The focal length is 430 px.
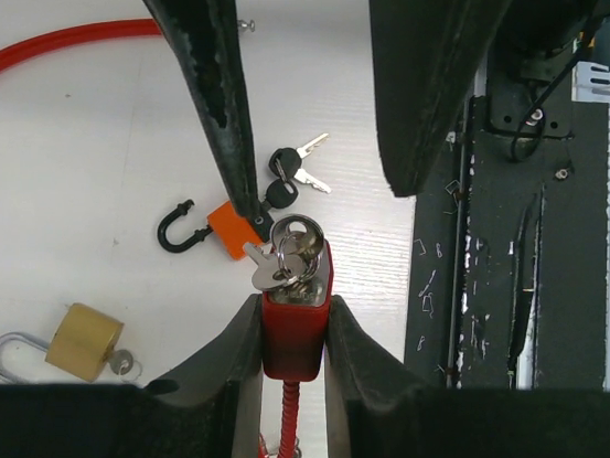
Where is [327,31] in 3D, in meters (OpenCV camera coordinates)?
(0.019, -0.169, 0.372)

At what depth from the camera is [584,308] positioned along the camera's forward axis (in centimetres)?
34.3

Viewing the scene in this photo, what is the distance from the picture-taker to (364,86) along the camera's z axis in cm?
36.7

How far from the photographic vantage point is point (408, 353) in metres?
0.343

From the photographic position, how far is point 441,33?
6.5cm

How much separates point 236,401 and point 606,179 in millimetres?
396

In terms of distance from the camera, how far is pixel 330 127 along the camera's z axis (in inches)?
14.19

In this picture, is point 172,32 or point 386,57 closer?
point 172,32

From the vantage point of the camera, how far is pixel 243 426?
3.38 inches

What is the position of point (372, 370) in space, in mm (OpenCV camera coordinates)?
(13, 27, 81)

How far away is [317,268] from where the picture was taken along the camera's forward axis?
0.115 metres

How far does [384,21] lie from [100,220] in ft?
1.033

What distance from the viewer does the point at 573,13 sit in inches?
12.29

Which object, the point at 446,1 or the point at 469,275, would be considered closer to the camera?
the point at 446,1

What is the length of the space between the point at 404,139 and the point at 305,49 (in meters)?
0.318

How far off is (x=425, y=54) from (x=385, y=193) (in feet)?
0.950

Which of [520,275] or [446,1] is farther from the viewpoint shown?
[520,275]

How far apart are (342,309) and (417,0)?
8.1cm

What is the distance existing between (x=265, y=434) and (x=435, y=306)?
6.71 inches

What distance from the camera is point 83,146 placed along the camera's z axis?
349 millimetres

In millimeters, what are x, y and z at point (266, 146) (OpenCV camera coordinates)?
(-32, -68, 355)

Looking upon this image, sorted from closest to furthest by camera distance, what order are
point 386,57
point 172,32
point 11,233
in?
1. point 172,32
2. point 386,57
3. point 11,233

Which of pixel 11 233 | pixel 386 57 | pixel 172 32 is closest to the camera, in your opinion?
pixel 172 32
